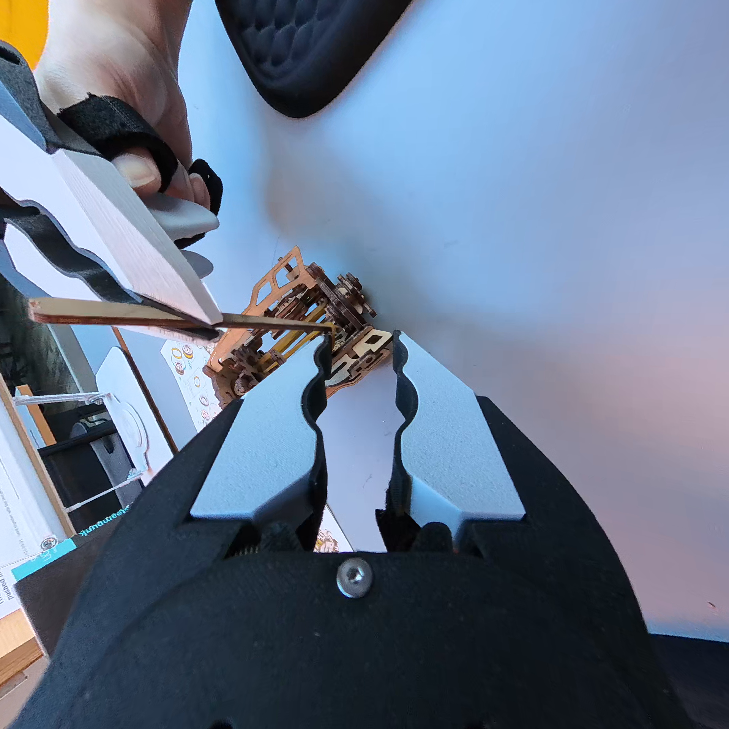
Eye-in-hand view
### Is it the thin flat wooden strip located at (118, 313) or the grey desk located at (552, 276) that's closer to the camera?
The thin flat wooden strip is in front.

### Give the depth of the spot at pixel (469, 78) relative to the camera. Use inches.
Roughly 5.5 inches from the viewpoint.

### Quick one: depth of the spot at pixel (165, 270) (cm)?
Approximately 9.8 centimetres.

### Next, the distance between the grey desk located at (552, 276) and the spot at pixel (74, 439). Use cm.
Close to 151.5 centimetres.

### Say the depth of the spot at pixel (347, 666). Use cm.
I'd estimate 4.1 centimetres.

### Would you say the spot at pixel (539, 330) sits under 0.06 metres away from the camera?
no

